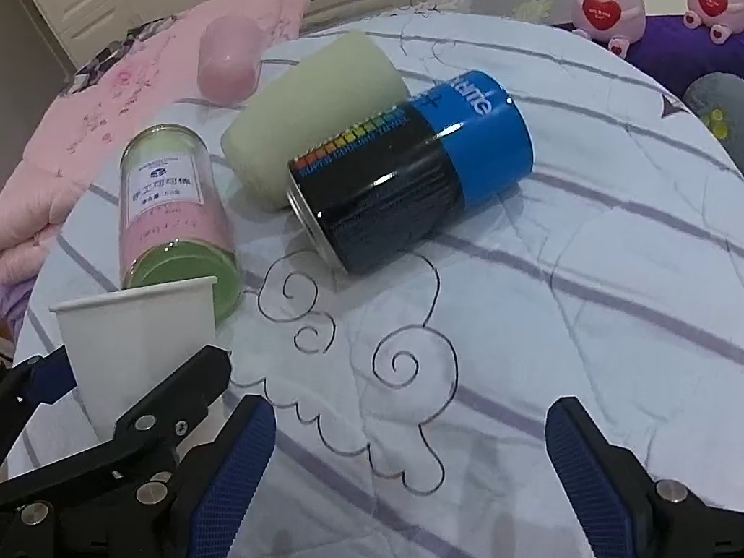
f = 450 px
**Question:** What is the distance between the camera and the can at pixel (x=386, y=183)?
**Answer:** 0.187 m

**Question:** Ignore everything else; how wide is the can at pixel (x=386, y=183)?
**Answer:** 0.060 m

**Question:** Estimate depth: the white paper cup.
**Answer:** 0.138 m

